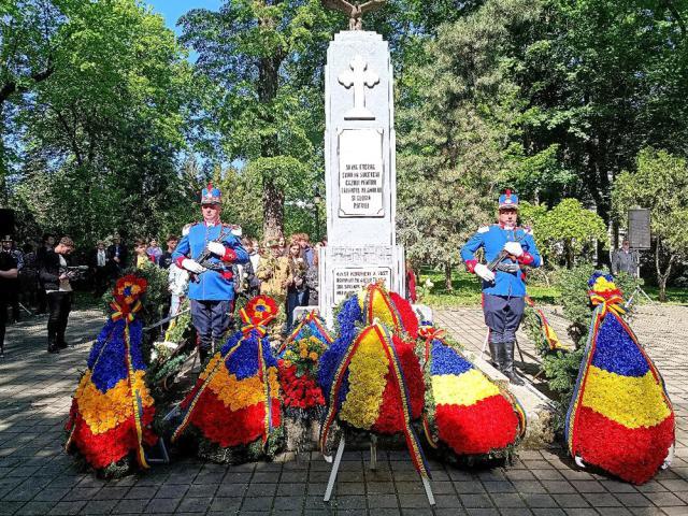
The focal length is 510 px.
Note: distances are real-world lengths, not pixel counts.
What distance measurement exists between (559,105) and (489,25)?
743cm

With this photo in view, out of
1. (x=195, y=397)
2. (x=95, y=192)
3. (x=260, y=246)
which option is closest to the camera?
(x=195, y=397)

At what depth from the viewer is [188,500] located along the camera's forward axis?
12.1 ft

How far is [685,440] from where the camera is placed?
476 cm

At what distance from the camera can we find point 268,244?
458 inches

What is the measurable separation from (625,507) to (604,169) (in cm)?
2738

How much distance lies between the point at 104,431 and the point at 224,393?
95cm

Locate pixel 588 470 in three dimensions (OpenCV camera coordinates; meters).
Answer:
(2.00, 1.74, 4.13)

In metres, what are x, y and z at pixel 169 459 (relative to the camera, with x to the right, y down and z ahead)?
(-1.51, 1.74, 4.37)

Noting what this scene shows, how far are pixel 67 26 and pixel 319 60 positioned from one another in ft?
35.9

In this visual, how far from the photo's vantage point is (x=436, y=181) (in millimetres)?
19688

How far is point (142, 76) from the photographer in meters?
22.8

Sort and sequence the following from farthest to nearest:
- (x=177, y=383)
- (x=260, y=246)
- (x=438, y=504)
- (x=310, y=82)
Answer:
1. (x=310, y=82)
2. (x=260, y=246)
3. (x=177, y=383)
4. (x=438, y=504)

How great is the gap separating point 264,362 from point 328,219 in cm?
287

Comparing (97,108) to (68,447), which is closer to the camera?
(68,447)

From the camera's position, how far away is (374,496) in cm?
374

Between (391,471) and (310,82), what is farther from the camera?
(310,82)

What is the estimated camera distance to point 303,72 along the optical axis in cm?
2425

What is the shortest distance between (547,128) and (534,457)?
2407cm

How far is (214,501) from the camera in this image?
12.0 ft

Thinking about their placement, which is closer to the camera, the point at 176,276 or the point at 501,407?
the point at 501,407

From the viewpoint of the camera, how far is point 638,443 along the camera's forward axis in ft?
12.7

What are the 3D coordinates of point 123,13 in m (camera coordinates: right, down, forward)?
(-8.54, -9.46, 19.53)
